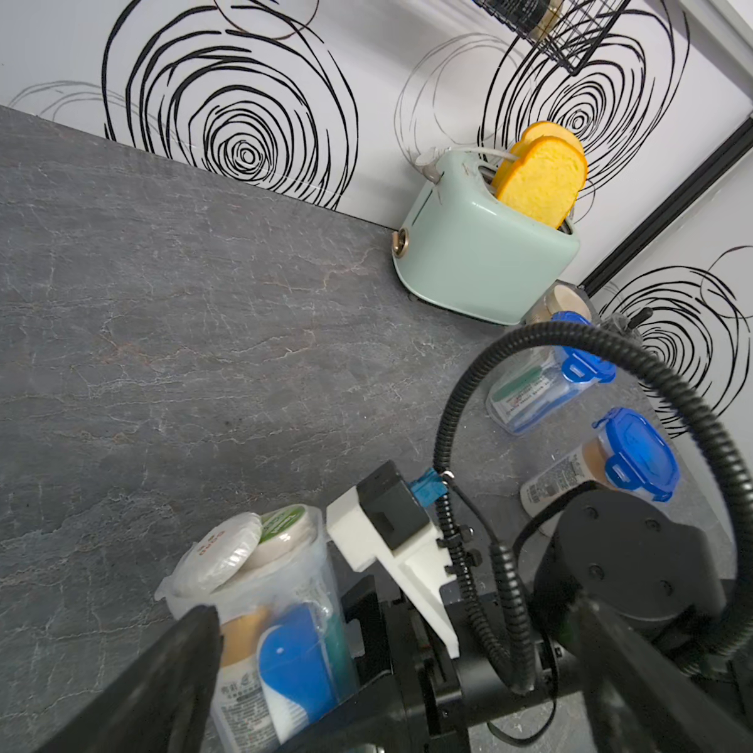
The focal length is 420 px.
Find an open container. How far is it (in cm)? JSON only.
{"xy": [311, 573], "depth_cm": 20.4}
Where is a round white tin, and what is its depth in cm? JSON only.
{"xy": [219, 555], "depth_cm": 18.7}
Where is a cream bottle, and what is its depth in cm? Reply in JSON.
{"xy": [244, 691], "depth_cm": 18.7}
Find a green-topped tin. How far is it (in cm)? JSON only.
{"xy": [285, 521], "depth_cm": 20.9}
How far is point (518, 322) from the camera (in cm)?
70.8
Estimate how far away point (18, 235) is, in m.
0.380
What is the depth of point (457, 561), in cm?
21.4
